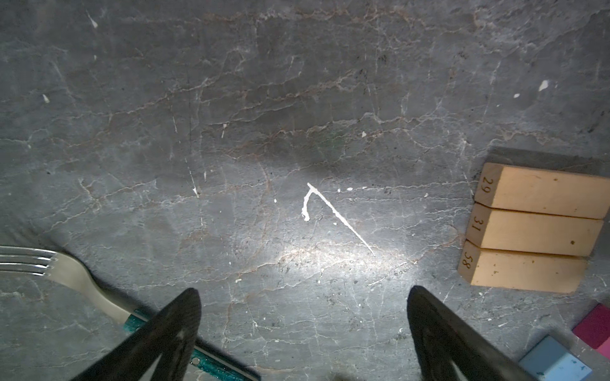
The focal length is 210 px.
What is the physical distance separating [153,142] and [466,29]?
0.200 meters

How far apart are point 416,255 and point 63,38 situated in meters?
0.257

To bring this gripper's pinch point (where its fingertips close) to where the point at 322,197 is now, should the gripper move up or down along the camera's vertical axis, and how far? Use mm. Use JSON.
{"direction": "up", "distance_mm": 40}

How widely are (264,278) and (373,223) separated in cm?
8.8

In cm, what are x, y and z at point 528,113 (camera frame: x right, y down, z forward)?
(14.1, -3.9, 13.4)

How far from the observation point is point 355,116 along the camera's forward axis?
134 millimetres

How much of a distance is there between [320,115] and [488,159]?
114mm

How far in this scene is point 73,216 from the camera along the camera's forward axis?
147 mm

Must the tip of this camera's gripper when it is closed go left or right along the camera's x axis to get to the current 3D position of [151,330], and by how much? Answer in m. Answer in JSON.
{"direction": "left", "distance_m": 0.051}

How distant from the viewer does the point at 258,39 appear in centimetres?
12.4

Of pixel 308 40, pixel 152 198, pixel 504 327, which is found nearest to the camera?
pixel 308 40

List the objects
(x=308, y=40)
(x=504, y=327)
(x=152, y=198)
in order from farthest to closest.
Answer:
(x=504, y=327) → (x=152, y=198) → (x=308, y=40)

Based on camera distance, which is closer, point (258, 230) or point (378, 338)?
point (258, 230)

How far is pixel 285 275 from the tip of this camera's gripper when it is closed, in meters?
0.067

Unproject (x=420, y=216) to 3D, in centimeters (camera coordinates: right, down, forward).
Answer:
(8.1, 2.4, 14.9)

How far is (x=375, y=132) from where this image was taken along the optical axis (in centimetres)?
13.6

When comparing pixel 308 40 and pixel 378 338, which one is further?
pixel 378 338

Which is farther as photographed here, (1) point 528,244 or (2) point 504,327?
(2) point 504,327

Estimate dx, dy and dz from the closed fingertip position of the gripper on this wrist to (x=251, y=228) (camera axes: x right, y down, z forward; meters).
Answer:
(-0.036, -0.019, 0.056)

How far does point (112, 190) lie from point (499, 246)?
0.849 feet

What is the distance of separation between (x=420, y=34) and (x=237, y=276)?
18.9 centimetres

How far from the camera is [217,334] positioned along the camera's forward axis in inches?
6.69

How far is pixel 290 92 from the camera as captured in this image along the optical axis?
0.130 meters

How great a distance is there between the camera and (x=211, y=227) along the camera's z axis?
150 millimetres

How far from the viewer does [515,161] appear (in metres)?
0.141

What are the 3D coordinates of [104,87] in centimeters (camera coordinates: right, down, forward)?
(-12.1, -5.2, 12.9)

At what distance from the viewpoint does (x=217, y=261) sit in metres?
0.156
